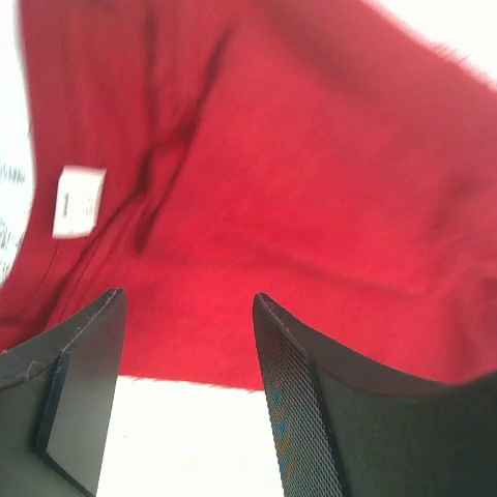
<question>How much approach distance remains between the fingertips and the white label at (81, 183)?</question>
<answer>Still 4.9 cm.</answer>
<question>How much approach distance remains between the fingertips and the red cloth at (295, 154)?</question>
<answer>Still 7.6 cm.</answer>
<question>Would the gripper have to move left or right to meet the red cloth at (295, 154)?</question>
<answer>I'm going with right.</answer>
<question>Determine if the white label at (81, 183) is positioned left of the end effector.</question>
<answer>yes</answer>
